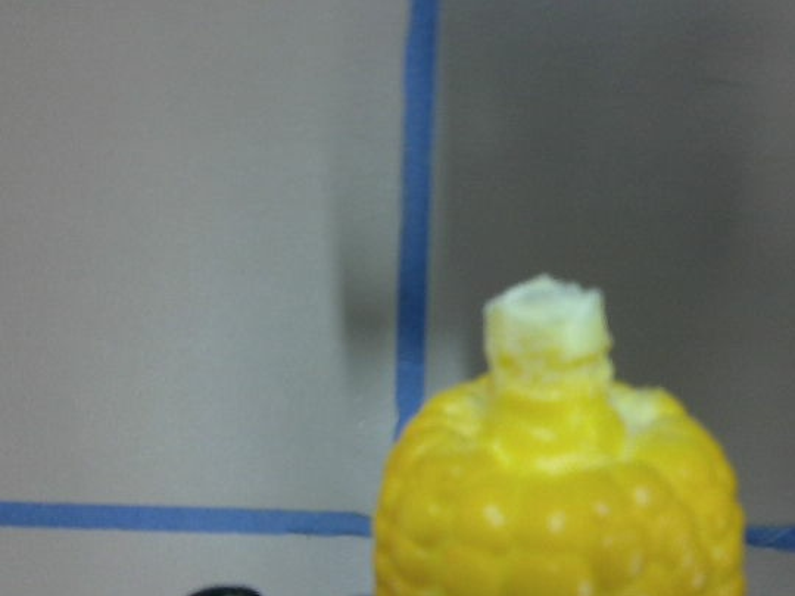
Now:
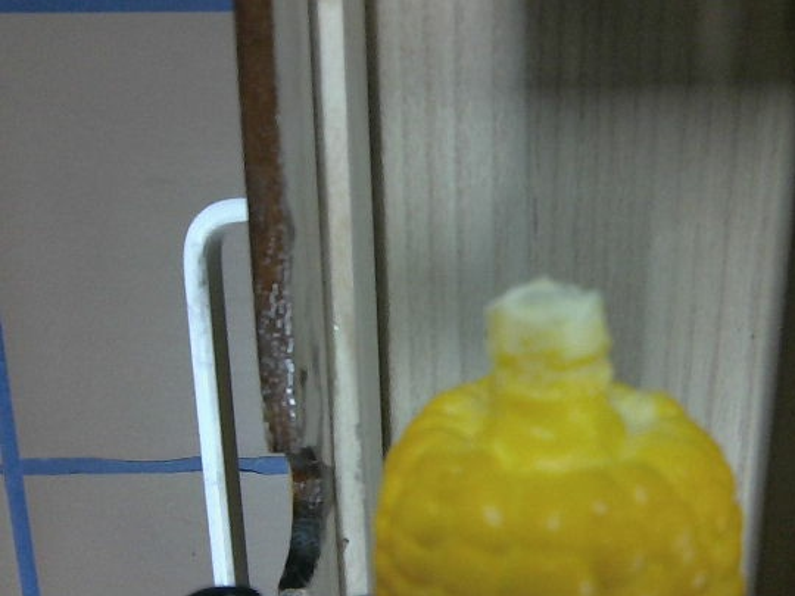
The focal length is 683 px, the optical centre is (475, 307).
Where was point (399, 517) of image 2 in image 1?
moved
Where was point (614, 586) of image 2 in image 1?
moved
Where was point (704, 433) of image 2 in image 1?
moved
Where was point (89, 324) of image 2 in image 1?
hidden
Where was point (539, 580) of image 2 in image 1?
moved
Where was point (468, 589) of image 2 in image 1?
moved
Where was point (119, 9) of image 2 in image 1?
out of view
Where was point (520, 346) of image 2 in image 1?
moved
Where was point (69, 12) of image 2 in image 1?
out of view
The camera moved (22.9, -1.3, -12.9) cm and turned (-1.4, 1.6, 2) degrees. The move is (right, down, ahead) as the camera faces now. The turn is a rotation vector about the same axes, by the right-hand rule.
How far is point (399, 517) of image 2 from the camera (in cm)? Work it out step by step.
Match in image 1: it moved, so can't triangulate
Depth by eye ≈ 10.5 cm
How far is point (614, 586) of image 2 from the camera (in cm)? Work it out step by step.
Match in image 1: it moved, so can't triangulate
Depth by eye ≈ 9.4 cm
